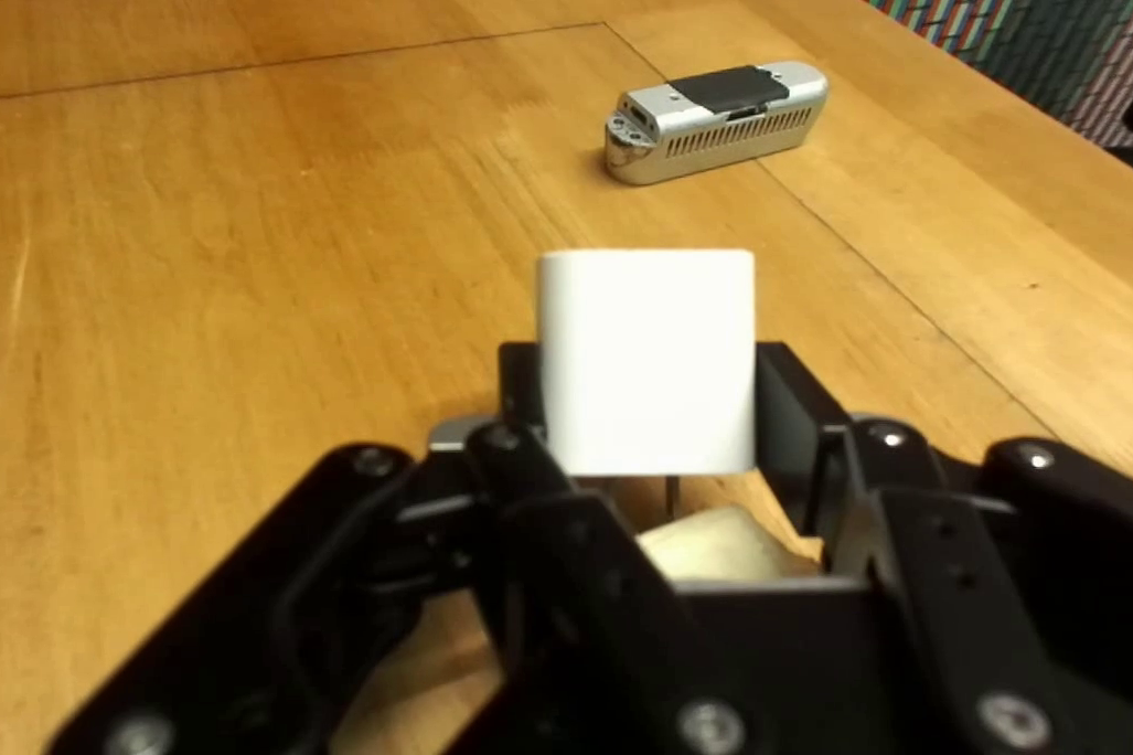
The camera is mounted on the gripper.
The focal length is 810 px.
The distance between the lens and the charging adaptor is 15.0 centimeters.
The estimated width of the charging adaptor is 4.0 centimeters.
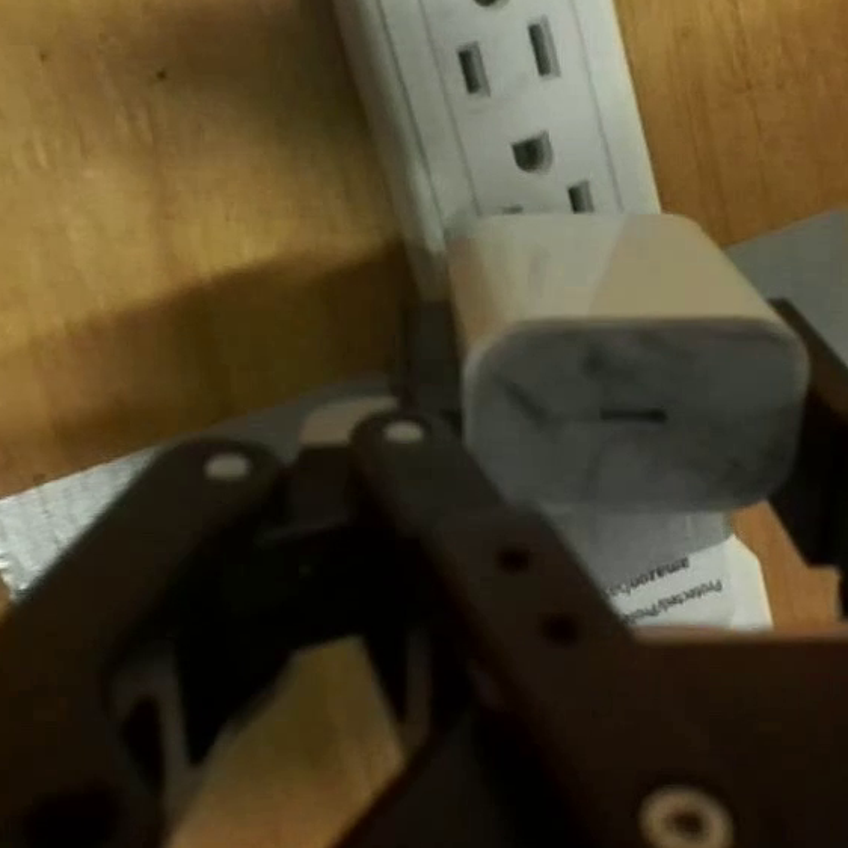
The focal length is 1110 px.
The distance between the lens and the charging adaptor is 14.0 centimeters.
